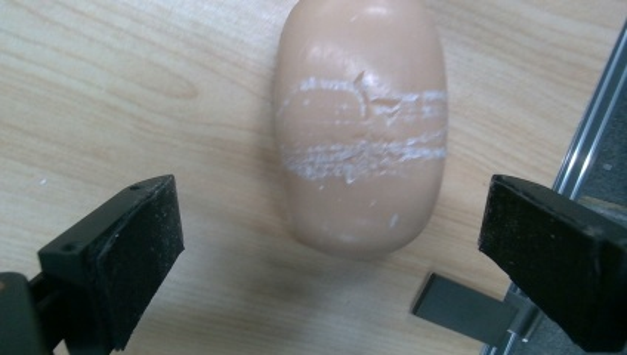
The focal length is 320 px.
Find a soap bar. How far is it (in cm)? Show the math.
Pixel: (361, 126)
Edges: (274, 128), (447, 128)
Size in pixels = 447 - 274 = 173 px
Actual size ≈ 5.5 cm
Depth = focal length * actual size / size in pixels = 320 * 5.5 / 173 = 10.2 cm
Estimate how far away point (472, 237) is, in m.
0.135
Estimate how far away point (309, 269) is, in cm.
13.2
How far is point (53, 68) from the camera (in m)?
0.111
